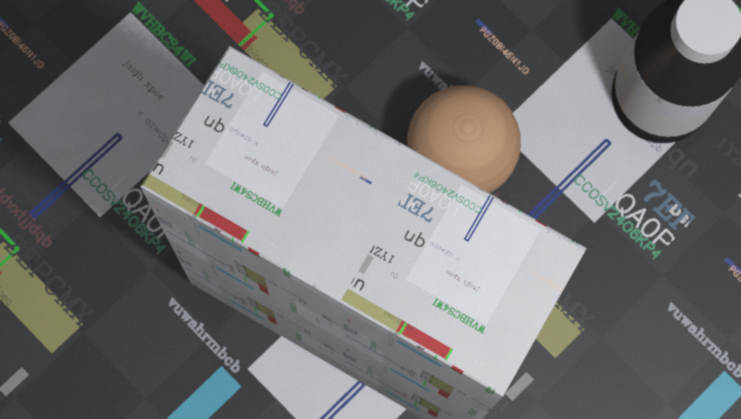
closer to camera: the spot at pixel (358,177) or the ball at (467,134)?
spot at pixel (358,177)
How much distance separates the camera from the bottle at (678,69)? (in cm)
76.6
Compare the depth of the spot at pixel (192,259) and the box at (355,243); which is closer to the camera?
box at (355,243)
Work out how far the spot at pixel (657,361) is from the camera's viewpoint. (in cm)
83.2
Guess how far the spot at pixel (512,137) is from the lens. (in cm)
80.9
